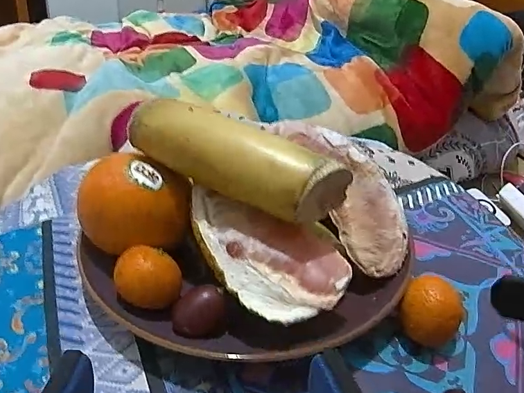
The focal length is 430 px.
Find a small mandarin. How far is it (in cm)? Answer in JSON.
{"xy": [148, 276], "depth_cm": 19.5}
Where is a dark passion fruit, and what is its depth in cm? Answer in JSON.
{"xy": [199, 310], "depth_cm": 18.5}
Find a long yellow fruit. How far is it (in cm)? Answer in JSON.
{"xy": [237, 160], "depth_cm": 18.5}
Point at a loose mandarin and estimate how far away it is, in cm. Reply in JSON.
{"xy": [432, 309], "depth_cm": 18.3}
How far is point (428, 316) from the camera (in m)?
0.183
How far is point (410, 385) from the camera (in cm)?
17.9
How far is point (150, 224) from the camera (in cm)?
20.6
